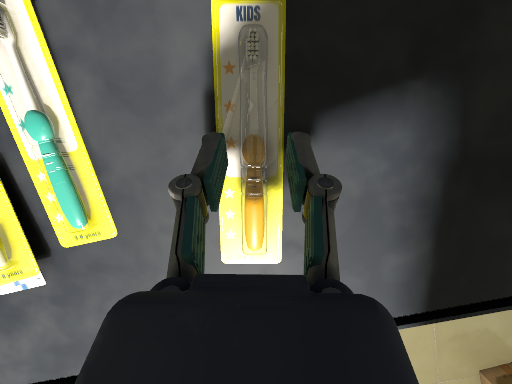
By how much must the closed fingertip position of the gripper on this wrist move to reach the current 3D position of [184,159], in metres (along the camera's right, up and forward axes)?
(-0.055, 0.007, 0.036)

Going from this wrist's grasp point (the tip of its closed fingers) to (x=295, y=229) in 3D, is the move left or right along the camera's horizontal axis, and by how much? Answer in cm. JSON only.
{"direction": "right", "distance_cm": 3.2}

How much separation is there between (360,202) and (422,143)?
61 mm

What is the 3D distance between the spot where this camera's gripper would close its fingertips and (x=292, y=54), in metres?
0.084

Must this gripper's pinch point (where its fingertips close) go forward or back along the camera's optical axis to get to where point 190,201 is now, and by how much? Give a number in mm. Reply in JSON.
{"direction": "back", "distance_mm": 39}

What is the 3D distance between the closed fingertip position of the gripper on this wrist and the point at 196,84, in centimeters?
7.7

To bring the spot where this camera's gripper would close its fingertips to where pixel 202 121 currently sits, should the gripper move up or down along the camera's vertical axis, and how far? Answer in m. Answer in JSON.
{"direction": "up", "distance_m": 0.034}

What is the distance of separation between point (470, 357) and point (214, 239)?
2013 millimetres

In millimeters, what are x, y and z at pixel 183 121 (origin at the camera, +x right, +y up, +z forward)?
(-54, 52, 166)

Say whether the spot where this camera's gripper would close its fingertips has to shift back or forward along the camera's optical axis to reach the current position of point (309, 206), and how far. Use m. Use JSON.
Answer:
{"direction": "back", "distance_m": 0.028}

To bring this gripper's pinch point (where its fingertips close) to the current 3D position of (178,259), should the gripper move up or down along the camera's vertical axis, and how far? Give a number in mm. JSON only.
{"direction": "down", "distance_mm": 42}

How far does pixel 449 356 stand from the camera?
1.357 meters

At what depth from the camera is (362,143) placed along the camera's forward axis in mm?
167

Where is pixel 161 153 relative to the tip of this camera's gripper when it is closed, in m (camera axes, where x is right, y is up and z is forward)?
(-0.072, 0.011, 0.036)

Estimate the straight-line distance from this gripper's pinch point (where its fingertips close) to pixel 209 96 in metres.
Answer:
0.067

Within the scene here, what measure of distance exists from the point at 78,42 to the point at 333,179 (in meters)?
0.195

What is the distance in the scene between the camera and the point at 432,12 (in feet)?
0.493

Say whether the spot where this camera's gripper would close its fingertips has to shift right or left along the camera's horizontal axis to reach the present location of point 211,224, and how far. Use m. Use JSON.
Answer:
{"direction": "left", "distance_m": 0.036}

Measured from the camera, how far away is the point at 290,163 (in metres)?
0.127

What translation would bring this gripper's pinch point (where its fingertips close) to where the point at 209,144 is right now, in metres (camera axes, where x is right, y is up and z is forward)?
(-0.026, 0.009, -0.009)
